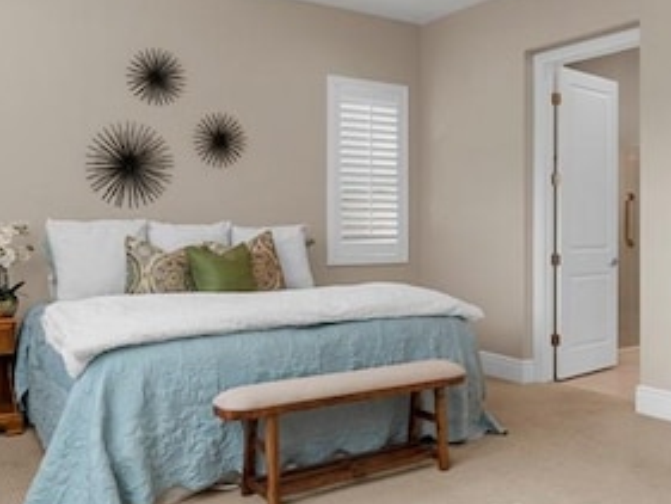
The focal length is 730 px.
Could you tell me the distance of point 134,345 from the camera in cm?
305

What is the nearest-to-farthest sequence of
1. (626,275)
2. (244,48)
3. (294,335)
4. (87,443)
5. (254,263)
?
(87,443) → (294,335) → (254,263) → (244,48) → (626,275)

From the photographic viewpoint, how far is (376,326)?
3.66 meters

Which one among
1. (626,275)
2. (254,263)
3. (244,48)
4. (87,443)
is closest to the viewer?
(87,443)

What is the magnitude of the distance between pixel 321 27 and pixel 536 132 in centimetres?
184

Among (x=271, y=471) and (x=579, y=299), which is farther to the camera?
(x=579, y=299)

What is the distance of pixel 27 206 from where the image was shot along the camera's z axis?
466 centimetres

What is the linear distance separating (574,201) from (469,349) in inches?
77.5

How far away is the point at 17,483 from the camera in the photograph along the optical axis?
343 cm

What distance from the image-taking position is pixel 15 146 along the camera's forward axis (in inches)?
182

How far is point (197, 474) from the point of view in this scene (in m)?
3.12

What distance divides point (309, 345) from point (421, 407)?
71 cm

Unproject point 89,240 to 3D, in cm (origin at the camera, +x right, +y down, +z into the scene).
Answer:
(-141, -8, 445)

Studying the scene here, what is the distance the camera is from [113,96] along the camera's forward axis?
4893mm

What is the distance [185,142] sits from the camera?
5.14 meters

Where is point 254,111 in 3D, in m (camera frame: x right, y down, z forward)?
(-0.57, -1.03, 5.39)

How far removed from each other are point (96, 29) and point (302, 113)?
152cm

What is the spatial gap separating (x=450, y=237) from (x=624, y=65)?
99.5 inches

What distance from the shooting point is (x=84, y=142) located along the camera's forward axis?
481cm

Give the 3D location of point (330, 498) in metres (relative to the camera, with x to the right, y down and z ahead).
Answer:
(-0.01, 1.03, 3.13)

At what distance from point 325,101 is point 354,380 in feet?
9.88

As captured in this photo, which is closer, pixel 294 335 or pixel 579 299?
pixel 294 335

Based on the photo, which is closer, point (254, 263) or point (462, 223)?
point (254, 263)
